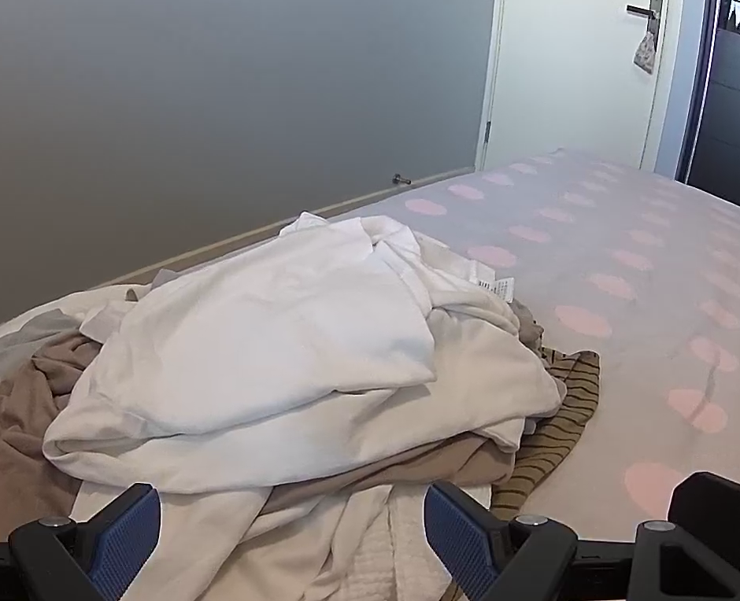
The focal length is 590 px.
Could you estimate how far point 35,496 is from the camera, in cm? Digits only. 26.5
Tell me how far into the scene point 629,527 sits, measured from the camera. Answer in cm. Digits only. 38.8
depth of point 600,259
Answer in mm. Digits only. 858
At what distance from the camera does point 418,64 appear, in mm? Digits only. 2191
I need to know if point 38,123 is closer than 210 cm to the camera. Yes
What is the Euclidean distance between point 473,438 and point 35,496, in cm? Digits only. 25.9
